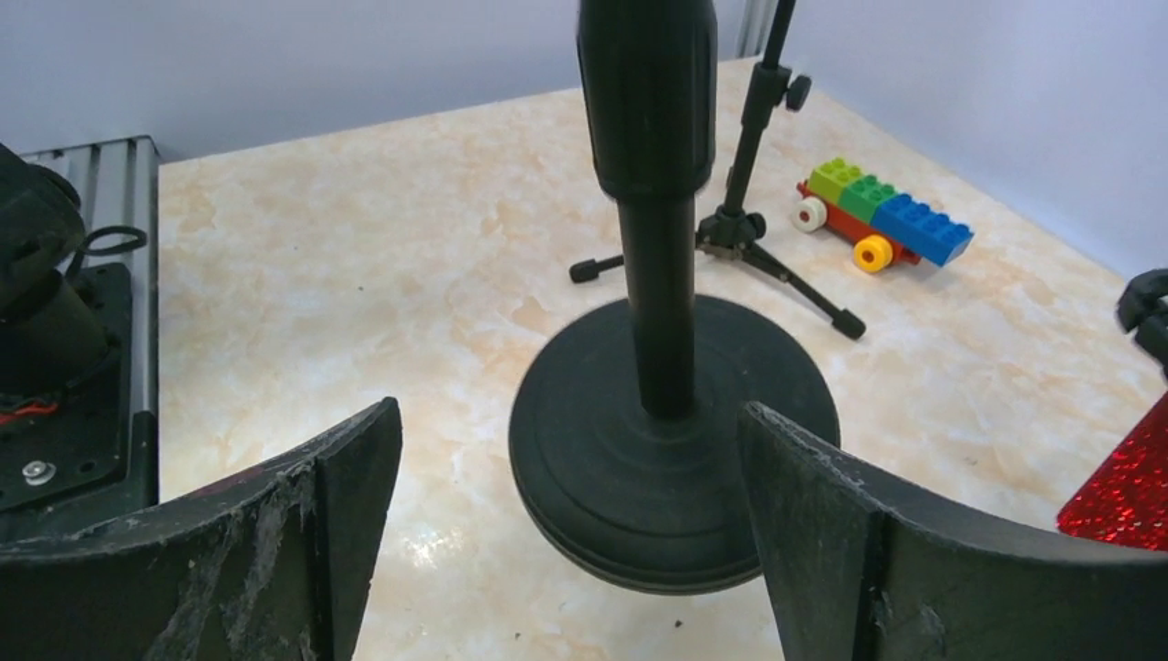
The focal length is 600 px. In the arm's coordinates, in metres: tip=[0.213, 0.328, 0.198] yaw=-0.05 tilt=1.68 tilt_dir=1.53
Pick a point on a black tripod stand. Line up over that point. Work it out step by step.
Black tripod stand: pixel (732, 230)
Going straight down, the gripper lands at: (562, 521)
Gap right in the picture ≈ 0.124 m
Gap up in the picture ≈ 0.288 m
Picture right, in the arm's axes = (cos(yaw), sin(yaw)) = (cos(-0.05), sin(-0.05)) = (0.999, -0.050)
Picture up, in the arm's axes = (-sin(yaw), cos(yaw)) = (0.050, 0.999)
Move = gap right × picture right + gap up × picture up = 0.124 × (0.999, -0.050) + 0.288 × (0.050, 0.999) = (0.138, 0.282) m
Target = tip + move = (0.213, 0.328) + (0.138, 0.282) = (0.351, 0.610) m
Length of the move = √(0.138² + 0.282²) = 0.314 m
Already lined up (within 0.02 m)? 0.314 ≥ 0.02, so no
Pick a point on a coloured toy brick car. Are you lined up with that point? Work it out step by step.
Coloured toy brick car: pixel (894, 230)
Going straight down, the gripper lands at: (562, 521)
Gap right in the picture ≈ 0.254 m
Gap up in the picture ≈ 0.296 m
Picture right, in the arm's axes = (cos(yaw), sin(yaw)) = (cos(-0.05), sin(-0.05)) = (0.999, -0.050)
Picture up, in the arm's axes = (-sin(yaw), cos(yaw)) = (0.050, 0.999)
Move = gap right × picture right + gap up × picture up = 0.254 × (0.999, -0.050) + 0.296 × (0.050, 0.999) = (0.269, 0.283) m
Target = tip + move = (0.213, 0.328) + (0.269, 0.283) = (0.482, 0.611) m
Length of the move = √(0.269² + 0.283²) = 0.390 m
Lined up (within 0.02 m)? 0.390 ≥ 0.02, so no
